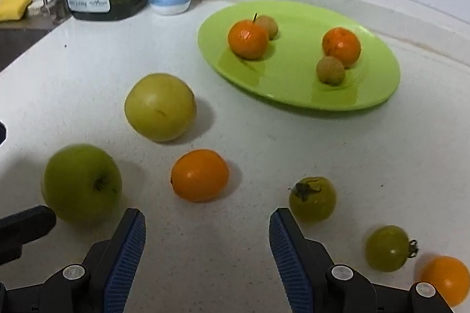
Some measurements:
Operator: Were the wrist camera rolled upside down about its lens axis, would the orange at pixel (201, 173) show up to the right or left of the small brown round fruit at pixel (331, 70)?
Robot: right
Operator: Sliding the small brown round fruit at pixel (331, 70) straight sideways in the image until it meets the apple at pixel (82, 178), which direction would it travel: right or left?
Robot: left
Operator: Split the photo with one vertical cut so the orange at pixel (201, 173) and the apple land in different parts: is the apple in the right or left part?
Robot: left
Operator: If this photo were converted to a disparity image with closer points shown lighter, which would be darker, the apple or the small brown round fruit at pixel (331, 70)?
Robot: the small brown round fruit
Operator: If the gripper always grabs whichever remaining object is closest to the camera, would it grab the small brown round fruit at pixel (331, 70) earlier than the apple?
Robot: no
